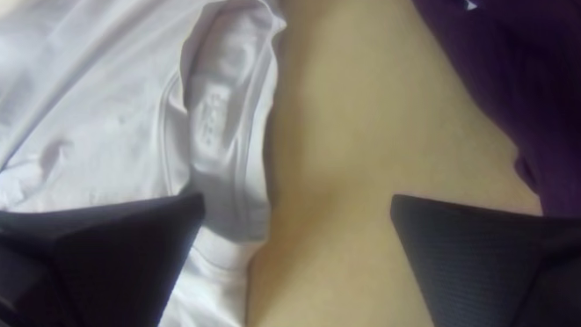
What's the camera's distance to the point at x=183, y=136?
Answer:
~218 millimeters.
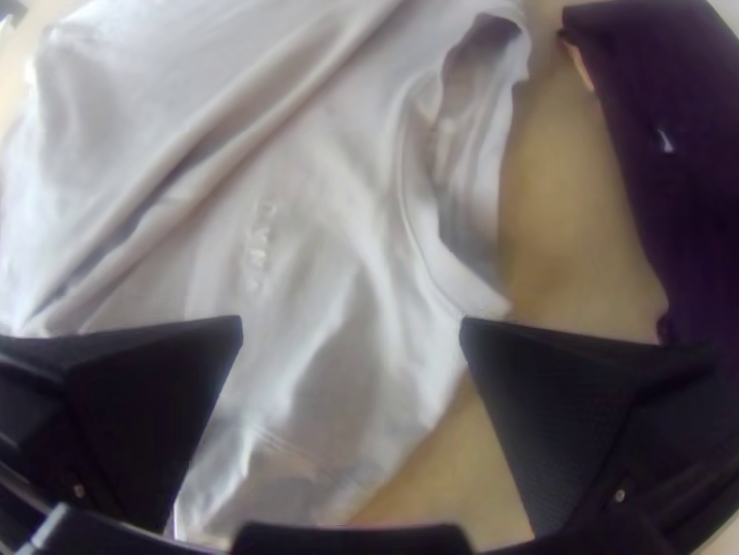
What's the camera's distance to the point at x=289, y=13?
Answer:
~224 millimeters.
